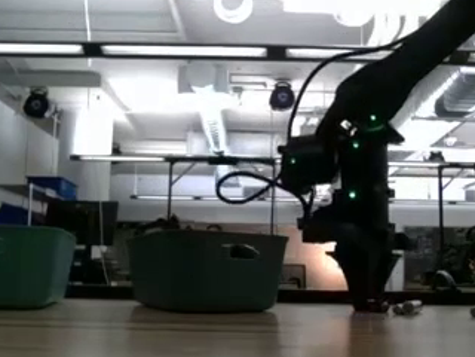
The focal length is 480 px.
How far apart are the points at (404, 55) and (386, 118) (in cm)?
7.3
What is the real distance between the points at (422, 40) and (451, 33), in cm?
3.2
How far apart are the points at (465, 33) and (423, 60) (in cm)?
5.3
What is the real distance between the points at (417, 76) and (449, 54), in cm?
4.2
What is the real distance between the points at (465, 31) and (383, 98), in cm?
11.2
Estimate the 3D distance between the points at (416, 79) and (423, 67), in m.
0.017
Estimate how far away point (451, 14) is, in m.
0.532
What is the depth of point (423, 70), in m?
0.559
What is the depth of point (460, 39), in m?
0.544
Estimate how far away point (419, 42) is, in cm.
54.9
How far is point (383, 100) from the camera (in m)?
0.556
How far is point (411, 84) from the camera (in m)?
0.570
